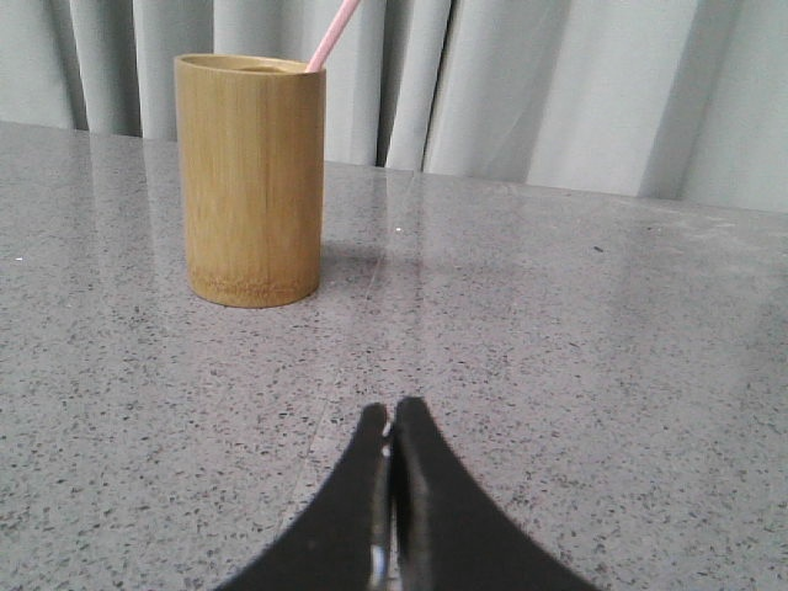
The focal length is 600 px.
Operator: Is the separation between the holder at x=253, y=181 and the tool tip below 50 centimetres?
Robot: Yep
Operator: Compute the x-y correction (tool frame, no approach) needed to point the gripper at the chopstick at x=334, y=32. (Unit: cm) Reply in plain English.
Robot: Correction is 3.3 centimetres to the left and 8.1 centimetres up.
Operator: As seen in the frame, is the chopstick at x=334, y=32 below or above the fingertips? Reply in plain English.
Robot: In the frame, the chopstick at x=334, y=32 is above the fingertips.
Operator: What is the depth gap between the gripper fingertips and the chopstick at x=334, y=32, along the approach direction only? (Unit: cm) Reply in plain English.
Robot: About 23.8 centimetres.
